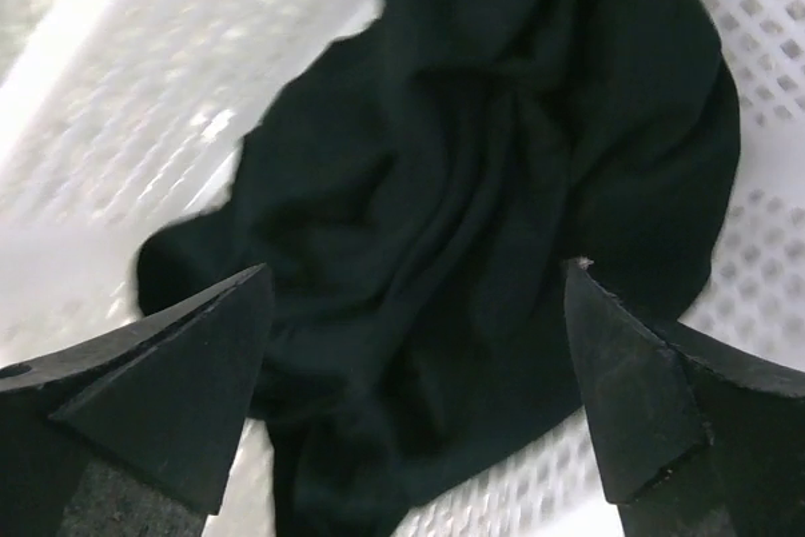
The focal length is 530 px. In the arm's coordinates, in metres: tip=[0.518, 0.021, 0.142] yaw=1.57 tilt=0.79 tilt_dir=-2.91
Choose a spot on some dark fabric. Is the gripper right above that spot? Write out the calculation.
Dark fabric: at (529, 115)
Going straight down, the gripper lands at: (445, 254)
Error right in the image ≈ 0.028 m
Error up in the image ≈ 0.048 m
Image right, in the arm's axes = (cos(yaw), sin(yaw)) = (cos(1.57), sin(1.57)) = (0.001, 1.000)
Image up, in the arm's axes = (-sin(yaw), cos(yaw)) = (-1.000, 0.001)
Move = error right × image right + error up × image up = 0.028 × (0.001, 1.000) + 0.048 × (-1.000, 0.001) = (-0.048, 0.028) m
Target = tip + move = (0.518, 0.021) + (-0.048, 0.028) = (0.470, 0.049) m
Distance to move = √((-0.048)² + 0.028²) = 0.056 m
Lined up (within 0.02 m)? 0.056 ≥ 0.02, so no
